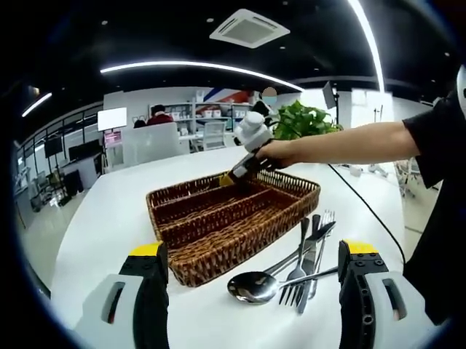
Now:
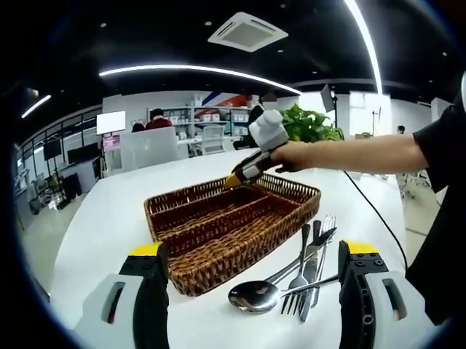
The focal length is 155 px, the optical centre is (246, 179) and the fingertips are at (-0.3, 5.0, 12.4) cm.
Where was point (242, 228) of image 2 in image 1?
[242, 221]
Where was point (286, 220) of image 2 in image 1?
[285, 213]
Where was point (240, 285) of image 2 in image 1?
[239, 275]
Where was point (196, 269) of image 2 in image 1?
[196, 259]
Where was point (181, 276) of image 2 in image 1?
[182, 266]
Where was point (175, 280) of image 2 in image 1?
[176, 270]
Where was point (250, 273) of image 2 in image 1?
[249, 264]
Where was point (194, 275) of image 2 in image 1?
[195, 264]
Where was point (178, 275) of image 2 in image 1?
[178, 265]
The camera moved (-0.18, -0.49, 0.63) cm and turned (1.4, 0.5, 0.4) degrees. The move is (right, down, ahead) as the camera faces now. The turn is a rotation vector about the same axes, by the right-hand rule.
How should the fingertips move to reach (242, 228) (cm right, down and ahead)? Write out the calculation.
Match in image 1: (242, 221)
Lens distortion: small
Corrected for the turn = (242, 221) rotated by (-1.4, -0.5, -0.4) degrees = (241, 225)
Parallax in y = 225 - 228 = -3 px, too small to triangulate
Depth by eye ≈ 28.3 cm
Right of the camera ≈ -0.7 cm
Down from the camera ≈ 9.4 cm
From the fingertips = (right, down, depth) - fingertips = (-0.7, 9.4, 28.3) - (-0.3, 5.0, 12.4) = (-0.4, 4.4, 15.9) cm
If I closed now, would that point be between the fingertips? no
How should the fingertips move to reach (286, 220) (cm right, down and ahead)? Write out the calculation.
Match in image 1: (285, 213)
Lens distortion: small
Corrected for the turn = (285, 213) rotated by (-1.4, -0.5, -0.4) degrees = (284, 217)
Parallax in y = 217 - 220 = -3 px, too small to triangulate
Depth by eye ≈ 23.8 cm
Right of the camera ≈ 6.4 cm
Down from the camera ≈ 6.7 cm
From the fingertips = (right, down, depth) - fingertips = (6.4, 6.7, 23.8) - (-0.3, 5.0, 12.4) = (6.7, 1.7, 11.4) cm
If I closed now, would that point be between the fingertips? no
